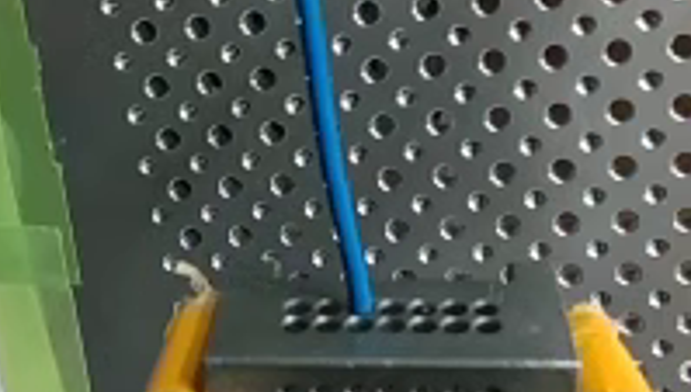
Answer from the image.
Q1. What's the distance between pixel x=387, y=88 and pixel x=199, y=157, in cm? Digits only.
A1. 7.7

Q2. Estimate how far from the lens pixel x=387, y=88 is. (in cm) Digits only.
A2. 35.5

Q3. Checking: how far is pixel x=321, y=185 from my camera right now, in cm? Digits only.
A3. 37.6

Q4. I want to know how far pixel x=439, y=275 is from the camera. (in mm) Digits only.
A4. 380

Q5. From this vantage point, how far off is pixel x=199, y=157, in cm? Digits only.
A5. 38.4

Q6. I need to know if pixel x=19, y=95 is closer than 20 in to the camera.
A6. Yes.

